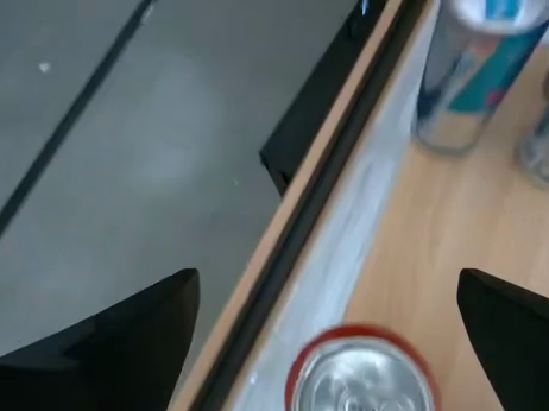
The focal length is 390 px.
Is the gripper more to the left than the red can at (361, 383) is? Yes or no? yes
remaining end effector advance to the red can at (361, 383) (centimetres)? 1.6 cm
